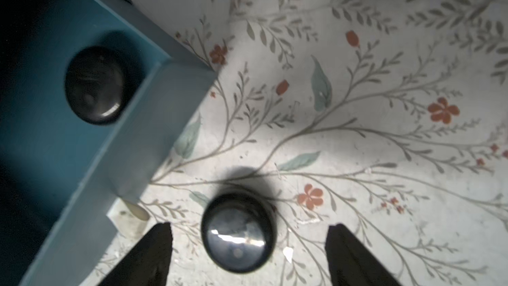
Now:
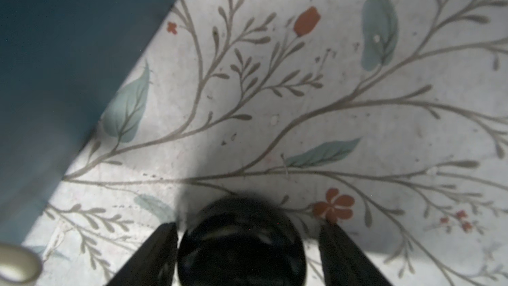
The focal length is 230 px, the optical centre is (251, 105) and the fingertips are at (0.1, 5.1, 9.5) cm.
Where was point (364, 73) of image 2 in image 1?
[317, 112]
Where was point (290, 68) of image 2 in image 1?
[276, 112]
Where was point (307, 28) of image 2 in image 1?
[283, 90]
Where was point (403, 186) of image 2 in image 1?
[352, 181]
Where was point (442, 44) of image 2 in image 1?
[357, 94]
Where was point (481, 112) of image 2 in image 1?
[390, 132]
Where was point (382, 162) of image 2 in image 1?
[336, 166]
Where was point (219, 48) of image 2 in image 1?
[237, 104]
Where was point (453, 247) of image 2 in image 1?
[394, 226]
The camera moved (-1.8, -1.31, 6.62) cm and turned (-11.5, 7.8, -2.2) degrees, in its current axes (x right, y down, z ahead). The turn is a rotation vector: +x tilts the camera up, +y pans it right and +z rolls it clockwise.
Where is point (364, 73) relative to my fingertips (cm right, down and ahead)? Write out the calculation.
Match in image 1: (317, 112)
Lens distortion: small
With the camera's turn undone = (317, 112) rotated by (11.5, -7.8, 2.2) degrees = (285, 68)
Disparity in x = 285 - 364 = -79 px
Pixels from centre = 285 - 251 = 34 px
Depth = (focal length · move right - pixels from centre · move ahead) / disparity = (230 · (-1.8) - 34 · 6.62) / (-79) = (-414 - 225.08) / (-79) = -639.08 / (-79) = 8.1 cm
Right of the camera = (x - centre x) · depth / focal length = (364 - 251) · 8.1 / 230 = 4.0 cm
Down from the camera = (y - centre y) · depth / focal length = (73 - 105) · 8.1 / 230 = -1.1 cm
From the fingertips = (right, down, depth) - fingertips = (4.0, -1.1, 8.1) - (0.1, 5.1, 9.5) = (3.9, -6.2, -1.4) cm
Would the fingertips close on that exact spot? no
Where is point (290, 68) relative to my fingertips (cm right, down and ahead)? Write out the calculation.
Match in image 1: (276, 112)
Lens distortion: small
With the camera's turn undone = (276, 112) rotated by (11.5, -7.8, 2.2) degrees = (245, 66)
Disparity in x = 245 - 290 = -45 px
Pixels from centre = 245 - 251 = -6 px
Depth = (focal length · move right - pixels from centre · move ahead) / disparity = (230 · (-1.8) - (-6) · 6.62) / (-45) = (-414 - (-39.72)) / (-45) = -374.28 / (-45) = 8.3 cm
Right of the camera = (x - centre x) · depth / focal length = (290 - 251) · 8.3 / 230 = 1.4 cm
Down from the camera = (y - centre y) · depth / focal length = (68 - 105) · 8.3 / 230 = -1.3 cm
From the fingertips = (right, down, depth) - fingertips = (1.4, -1.3, 8.3) - (0.1, 5.1, 9.5) = (1.3, -6.4, -1.2) cm
Would the fingertips close on that exact spot? no
